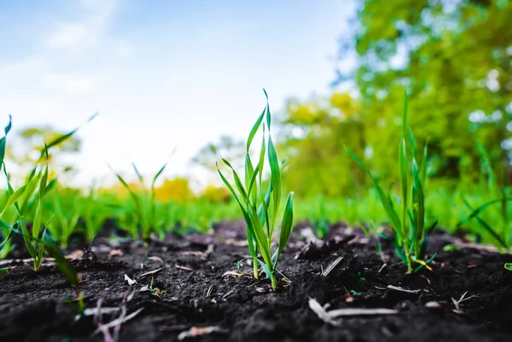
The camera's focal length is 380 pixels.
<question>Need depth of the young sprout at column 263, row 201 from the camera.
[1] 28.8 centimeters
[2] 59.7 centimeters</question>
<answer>1</answer>
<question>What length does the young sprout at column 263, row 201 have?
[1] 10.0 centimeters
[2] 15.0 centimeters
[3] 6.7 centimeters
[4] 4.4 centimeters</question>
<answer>2</answer>
